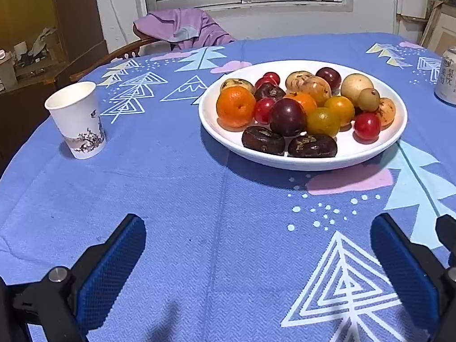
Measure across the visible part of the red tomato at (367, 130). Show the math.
True size ~ 3.1 cm
Edges: (367, 112), (367, 141)
Size in the image = 141 - 112 = 29 px
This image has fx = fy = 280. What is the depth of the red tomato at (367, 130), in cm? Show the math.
Depth = focal length * true size / size in the image = 280 * 3.1 / 29 = 29.9 cm
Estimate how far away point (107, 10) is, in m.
1.198
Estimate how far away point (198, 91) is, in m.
0.438
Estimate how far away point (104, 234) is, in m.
0.212
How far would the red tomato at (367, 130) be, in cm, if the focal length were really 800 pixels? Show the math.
Depth = focal length * true size / size in the image = 800 * 3.1 / 29 = 85.5 cm
